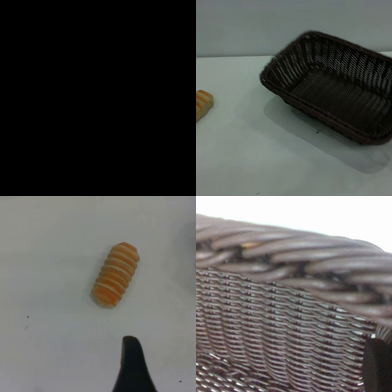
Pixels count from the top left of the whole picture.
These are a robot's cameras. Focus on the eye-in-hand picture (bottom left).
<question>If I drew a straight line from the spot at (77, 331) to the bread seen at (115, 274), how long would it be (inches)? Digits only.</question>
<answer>5.1</answer>
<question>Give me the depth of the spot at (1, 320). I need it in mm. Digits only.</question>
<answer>461</answer>
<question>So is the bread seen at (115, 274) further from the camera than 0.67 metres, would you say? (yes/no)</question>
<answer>No.</answer>
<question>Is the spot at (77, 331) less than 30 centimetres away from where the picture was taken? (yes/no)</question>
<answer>No.</answer>
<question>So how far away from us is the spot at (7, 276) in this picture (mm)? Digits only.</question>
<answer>502</answer>
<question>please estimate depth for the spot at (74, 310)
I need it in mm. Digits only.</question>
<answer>484</answer>
